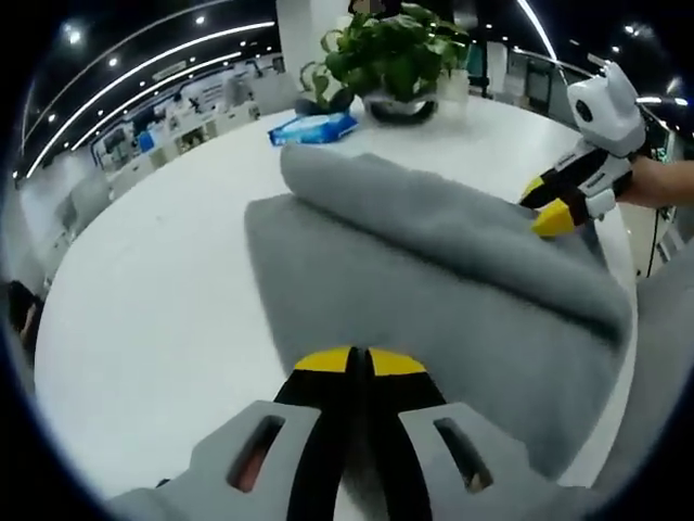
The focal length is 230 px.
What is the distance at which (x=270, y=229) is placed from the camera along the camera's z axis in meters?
0.208

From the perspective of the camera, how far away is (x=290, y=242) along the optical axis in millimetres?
191

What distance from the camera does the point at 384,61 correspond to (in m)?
0.323

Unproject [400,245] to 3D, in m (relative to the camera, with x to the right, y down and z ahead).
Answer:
(0.034, -0.005, 0.172)

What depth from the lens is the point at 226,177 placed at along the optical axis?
0.355m

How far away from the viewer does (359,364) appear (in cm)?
11.2

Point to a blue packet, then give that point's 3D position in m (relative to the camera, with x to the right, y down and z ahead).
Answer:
(312, 128), at (-0.081, -0.233, 0.385)

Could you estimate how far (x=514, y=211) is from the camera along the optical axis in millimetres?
171

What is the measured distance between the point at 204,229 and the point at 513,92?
6.092 meters

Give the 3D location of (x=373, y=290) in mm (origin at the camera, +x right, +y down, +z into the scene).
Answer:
(11, 24, 147)

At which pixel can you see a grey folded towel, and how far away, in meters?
(434, 282), 0.145 meters

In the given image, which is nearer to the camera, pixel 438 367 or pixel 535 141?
pixel 438 367

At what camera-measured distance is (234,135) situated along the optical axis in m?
0.656

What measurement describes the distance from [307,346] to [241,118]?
275.8 centimetres

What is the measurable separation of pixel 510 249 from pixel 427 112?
1.402 ft

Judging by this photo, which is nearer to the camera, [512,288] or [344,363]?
[344,363]

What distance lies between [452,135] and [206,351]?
20.88 inches

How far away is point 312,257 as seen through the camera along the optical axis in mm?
174

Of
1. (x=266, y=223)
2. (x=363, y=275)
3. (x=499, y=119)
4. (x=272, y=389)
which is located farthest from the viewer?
(x=499, y=119)

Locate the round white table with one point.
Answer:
(152, 282)

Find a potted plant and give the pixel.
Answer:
(396, 49)
